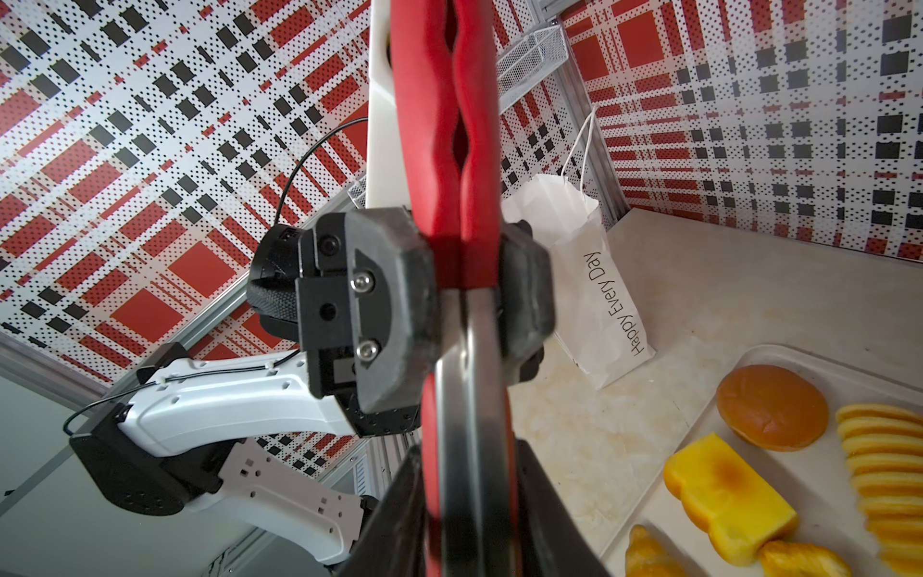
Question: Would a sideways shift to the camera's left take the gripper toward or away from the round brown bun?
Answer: away from

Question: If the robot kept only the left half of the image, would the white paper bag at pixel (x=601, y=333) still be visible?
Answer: no

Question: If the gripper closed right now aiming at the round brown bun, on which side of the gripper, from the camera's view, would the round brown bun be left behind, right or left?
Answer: right

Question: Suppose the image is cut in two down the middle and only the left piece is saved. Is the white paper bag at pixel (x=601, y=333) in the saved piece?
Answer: no

